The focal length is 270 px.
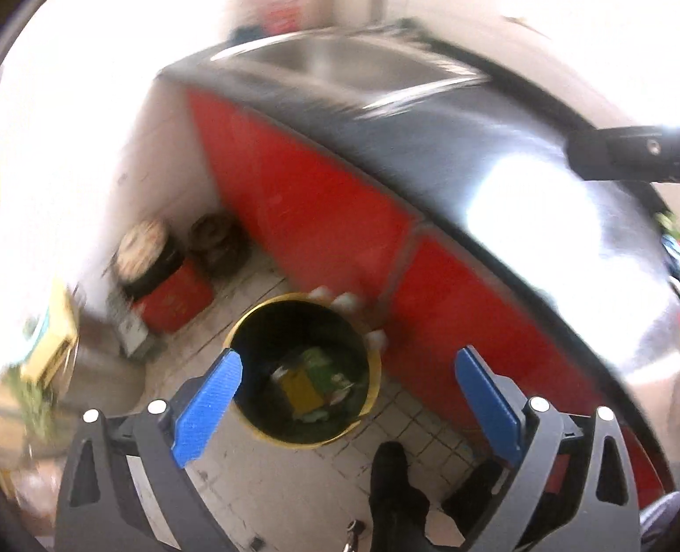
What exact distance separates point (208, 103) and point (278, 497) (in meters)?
1.12

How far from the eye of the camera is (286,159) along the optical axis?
38.7 centimetres

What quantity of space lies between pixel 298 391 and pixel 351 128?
0.51 meters

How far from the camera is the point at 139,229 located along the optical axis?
68.7 centimetres

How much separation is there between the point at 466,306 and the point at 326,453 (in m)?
0.70

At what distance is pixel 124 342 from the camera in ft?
2.31

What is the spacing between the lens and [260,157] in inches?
17.80

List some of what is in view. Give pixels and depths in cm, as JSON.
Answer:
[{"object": "patterned pot", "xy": [169, 284], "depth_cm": 72.2}, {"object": "green carton", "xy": [321, 363], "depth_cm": 57.7}, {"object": "dark jar", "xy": [217, 244], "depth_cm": 85.0}, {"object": "dark countertop", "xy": [455, 134], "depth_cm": 24.8}]

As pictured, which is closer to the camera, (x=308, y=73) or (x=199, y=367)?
(x=308, y=73)

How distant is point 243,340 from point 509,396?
1.434 feet

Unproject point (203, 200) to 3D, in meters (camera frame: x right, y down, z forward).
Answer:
(-0.525, -0.288, 0.913)

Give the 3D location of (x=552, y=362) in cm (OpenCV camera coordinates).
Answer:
(23.4, 9.6, 21.8)

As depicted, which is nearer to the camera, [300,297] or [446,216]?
[446,216]

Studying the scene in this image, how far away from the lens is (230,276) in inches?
39.11

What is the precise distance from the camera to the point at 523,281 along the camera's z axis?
0.548 feet

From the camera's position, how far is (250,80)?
0.31 metres

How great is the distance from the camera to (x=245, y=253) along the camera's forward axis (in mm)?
1005

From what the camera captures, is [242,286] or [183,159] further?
[242,286]
